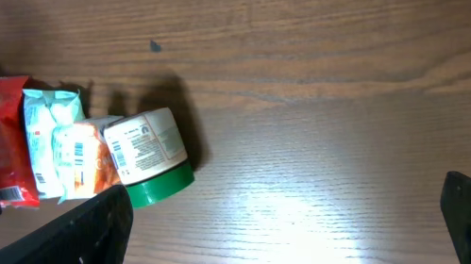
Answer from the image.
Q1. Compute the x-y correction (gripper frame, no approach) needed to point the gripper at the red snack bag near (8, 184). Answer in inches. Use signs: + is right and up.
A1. -12.3, -6.7

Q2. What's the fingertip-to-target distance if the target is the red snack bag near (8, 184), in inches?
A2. 16.1

